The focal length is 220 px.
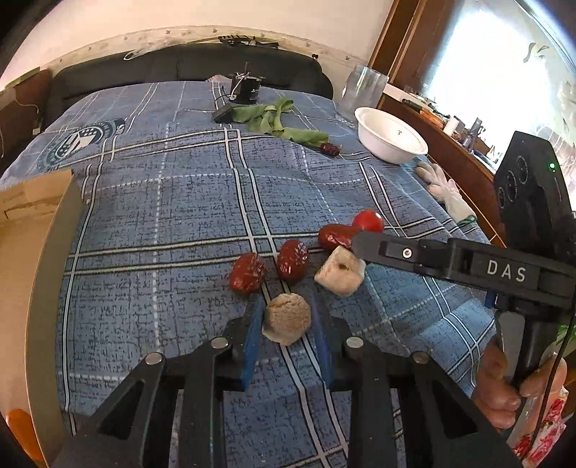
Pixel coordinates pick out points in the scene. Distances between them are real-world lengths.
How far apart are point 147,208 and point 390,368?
0.621 feet

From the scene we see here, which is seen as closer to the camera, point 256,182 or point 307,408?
point 307,408

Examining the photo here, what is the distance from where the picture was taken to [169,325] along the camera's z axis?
10.8cm

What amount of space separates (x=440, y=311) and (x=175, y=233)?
237mm

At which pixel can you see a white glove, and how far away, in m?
(444, 189), 0.299 m

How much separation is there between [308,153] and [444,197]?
0.807 ft

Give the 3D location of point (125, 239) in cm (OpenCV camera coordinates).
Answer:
(-11.9, -0.2, 13.1)

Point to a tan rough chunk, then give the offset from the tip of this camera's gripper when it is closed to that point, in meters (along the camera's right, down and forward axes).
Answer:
(287, 317), offset (0.000, 0.005, -0.019)

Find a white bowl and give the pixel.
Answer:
(390, 138)

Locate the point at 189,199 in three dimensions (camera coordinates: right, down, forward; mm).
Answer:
(-81, -35, 169)

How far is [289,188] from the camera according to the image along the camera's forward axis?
0.210 m

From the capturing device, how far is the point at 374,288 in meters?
0.164

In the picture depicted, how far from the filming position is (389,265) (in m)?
0.116

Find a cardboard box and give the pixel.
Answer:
(32, 223)

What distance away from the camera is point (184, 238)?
14.7cm

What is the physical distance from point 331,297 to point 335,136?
0.301 meters

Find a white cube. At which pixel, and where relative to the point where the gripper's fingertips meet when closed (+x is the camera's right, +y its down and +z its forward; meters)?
[340, 270], offset (0.033, -0.017, 0.003)

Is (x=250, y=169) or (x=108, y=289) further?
(x=250, y=169)

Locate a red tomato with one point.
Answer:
(367, 220)

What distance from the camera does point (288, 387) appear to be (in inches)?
4.07

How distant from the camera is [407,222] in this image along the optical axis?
23.4cm

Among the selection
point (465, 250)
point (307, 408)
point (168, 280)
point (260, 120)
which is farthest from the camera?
point (260, 120)

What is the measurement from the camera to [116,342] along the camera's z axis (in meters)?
0.089
